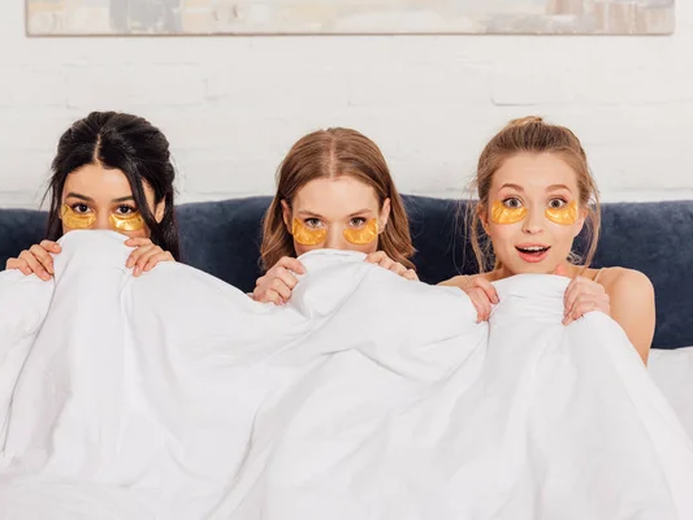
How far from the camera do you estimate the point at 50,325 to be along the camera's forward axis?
5.28ft

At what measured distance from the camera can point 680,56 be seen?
2610 millimetres

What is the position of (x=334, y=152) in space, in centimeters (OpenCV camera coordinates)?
(-2, -22, 203)

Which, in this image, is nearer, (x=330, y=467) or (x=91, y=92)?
(x=330, y=467)

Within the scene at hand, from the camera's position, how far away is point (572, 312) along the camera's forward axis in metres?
1.60

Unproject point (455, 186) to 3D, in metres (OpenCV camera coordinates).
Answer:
(0.28, -0.19, 2.60)

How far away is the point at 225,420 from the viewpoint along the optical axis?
1.55m

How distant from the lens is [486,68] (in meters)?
2.57

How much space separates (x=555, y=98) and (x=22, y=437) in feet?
5.36

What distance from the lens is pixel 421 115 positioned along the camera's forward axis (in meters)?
2.58

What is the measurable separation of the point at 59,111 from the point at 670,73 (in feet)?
5.14

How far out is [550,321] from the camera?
160 cm

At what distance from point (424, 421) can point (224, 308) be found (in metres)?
0.40

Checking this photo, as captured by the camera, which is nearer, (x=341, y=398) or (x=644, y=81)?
(x=341, y=398)

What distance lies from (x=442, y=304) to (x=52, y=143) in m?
1.31

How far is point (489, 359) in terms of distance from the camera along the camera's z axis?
1.58 m

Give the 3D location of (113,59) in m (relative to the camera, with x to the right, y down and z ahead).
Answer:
(-0.58, -0.50, 2.53)

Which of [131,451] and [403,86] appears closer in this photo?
[131,451]

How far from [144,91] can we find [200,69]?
152 millimetres

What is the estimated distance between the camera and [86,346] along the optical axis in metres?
1.57

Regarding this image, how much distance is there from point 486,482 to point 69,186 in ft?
3.29
